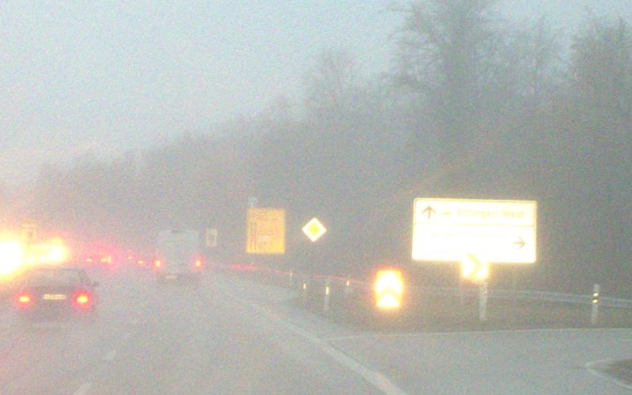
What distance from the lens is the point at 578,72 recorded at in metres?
66.8

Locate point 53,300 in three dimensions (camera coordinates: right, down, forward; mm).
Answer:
(-5506, 2145, 57390)

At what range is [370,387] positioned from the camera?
2374 inches

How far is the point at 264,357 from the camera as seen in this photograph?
60.4 m

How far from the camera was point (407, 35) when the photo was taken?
220 feet

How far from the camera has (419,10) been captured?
220 ft

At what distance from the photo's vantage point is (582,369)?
2626 inches

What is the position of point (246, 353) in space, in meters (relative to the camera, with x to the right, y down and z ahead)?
(-1.70, 3.79, 67.20)

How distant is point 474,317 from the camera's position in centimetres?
6325

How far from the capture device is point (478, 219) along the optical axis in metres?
67.2

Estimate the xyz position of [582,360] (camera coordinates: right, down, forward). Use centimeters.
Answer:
(647, 394, 6675)

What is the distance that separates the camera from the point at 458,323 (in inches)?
2376
